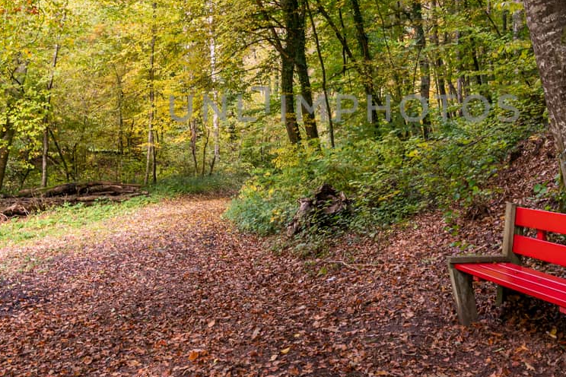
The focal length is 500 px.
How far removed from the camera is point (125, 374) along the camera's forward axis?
4.65 m

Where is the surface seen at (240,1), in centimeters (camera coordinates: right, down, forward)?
(-94, -434, 1119)

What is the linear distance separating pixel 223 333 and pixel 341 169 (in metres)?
4.61

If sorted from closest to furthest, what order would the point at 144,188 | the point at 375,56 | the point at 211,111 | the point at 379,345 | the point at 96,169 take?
the point at 379,345, the point at 375,56, the point at 211,111, the point at 144,188, the point at 96,169

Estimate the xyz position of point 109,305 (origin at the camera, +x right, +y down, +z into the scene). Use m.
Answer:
(-2.04, 1.34, 6.70)

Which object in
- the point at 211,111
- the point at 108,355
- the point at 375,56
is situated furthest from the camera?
the point at 211,111

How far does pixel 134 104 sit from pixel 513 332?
66.1ft

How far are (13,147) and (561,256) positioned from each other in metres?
21.8

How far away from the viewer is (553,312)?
3931 mm

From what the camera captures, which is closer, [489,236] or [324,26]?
[489,236]

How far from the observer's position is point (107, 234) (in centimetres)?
1246

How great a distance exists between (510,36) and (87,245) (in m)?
9.57

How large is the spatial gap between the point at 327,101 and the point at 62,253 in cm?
628

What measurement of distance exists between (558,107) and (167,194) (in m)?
17.7

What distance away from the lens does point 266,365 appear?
436 centimetres

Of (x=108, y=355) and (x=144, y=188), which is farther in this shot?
(x=144, y=188)

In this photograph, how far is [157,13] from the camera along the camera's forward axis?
1295cm

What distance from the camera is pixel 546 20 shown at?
4.16 m

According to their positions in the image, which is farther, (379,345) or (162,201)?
(162,201)

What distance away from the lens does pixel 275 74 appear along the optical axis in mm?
13712

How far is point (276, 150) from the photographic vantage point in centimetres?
1098

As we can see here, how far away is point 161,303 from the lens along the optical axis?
21.6ft

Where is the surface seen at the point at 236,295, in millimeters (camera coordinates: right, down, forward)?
(-515, 1232, 6519)
